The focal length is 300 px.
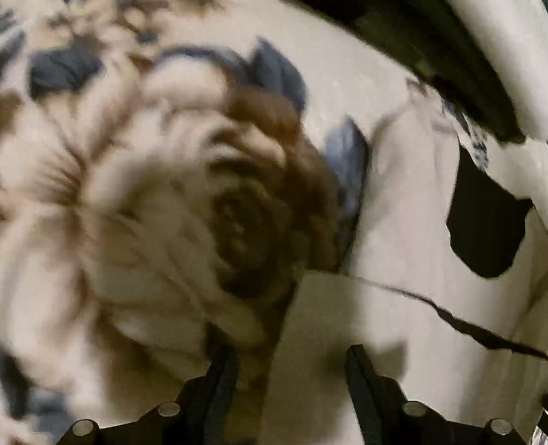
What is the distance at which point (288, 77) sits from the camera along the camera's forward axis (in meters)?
0.18

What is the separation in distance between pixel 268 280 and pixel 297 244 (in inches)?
0.93

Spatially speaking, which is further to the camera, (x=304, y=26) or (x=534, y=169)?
(x=534, y=169)

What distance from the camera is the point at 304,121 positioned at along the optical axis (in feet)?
0.61

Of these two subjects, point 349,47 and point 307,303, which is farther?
point 349,47

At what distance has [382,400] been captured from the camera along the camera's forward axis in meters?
0.08

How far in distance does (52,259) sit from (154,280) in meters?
0.05

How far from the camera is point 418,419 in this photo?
0.06 meters

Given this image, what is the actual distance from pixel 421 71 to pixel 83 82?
256 millimetres

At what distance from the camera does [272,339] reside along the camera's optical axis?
0.439 ft

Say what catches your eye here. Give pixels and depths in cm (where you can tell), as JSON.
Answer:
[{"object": "flowered blanket", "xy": [101, 195], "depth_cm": 11.4}, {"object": "pale garment", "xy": [400, 214]}]

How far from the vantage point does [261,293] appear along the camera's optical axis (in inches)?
5.49

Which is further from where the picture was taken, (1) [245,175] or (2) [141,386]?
(1) [245,175]

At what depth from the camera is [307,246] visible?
152 mm

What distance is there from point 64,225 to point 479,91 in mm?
320

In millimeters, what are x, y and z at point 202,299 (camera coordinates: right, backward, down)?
(-33, -129, 34)

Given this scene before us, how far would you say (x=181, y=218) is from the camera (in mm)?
131

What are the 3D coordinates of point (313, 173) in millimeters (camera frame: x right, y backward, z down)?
(21, -161, -27)
